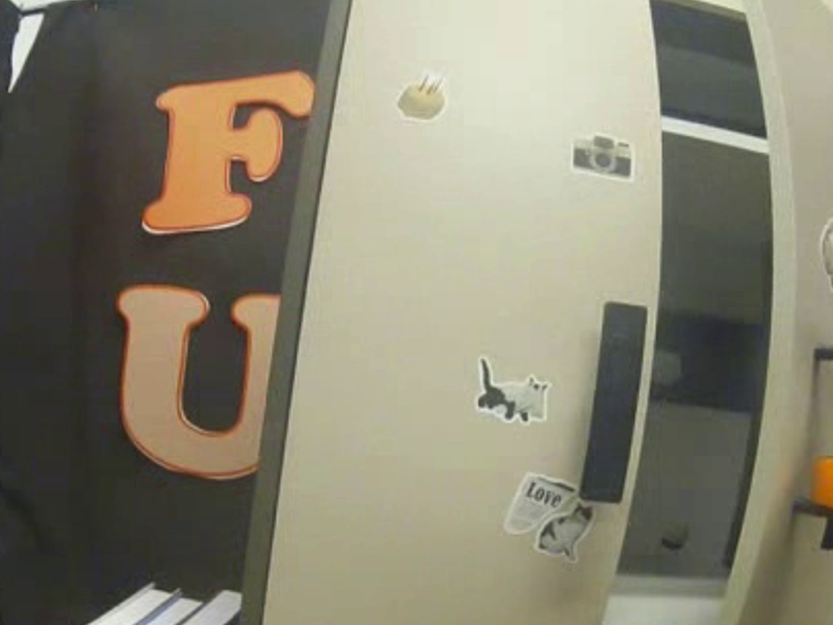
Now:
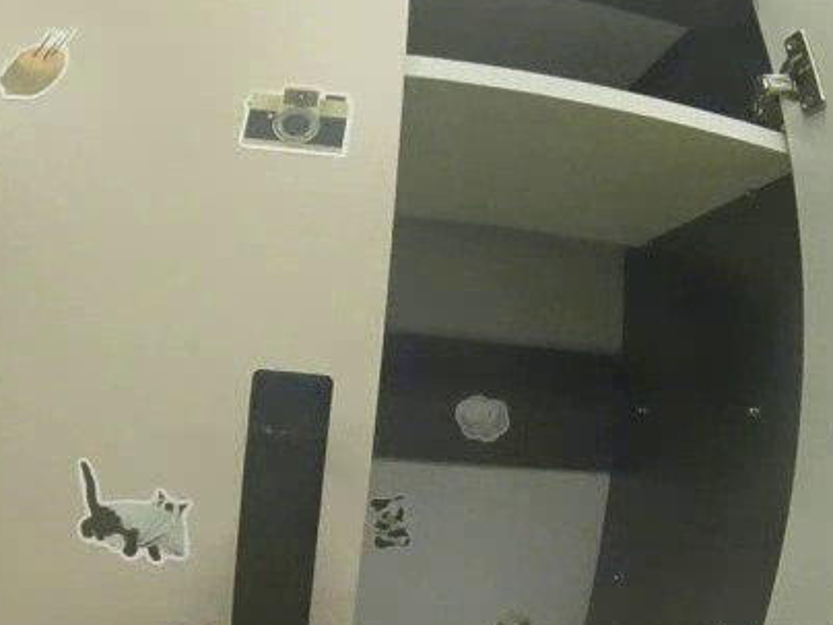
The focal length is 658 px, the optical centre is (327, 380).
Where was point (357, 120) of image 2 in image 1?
[637, 160]
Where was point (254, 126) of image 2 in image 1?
[578, 159]
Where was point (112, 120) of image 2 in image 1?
[486, 147]
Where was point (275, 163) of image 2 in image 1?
[592, 185]
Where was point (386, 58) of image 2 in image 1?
[650, 118]
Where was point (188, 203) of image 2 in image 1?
[544, 207]
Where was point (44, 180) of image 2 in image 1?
[445, 183]
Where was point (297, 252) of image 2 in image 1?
[610, 242]
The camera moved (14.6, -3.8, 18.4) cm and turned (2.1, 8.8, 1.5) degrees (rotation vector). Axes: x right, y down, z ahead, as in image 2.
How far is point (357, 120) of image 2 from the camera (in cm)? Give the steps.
Match in image 1: (637, 160)
Lens distortion: too large to triangulate
Depth by eye ≈ 28.7 cm
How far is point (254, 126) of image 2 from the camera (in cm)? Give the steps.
Match in image 1: (578, 159)
Lens distortion: too large to triangulate
Depth by eye ≈ 28.6 cm
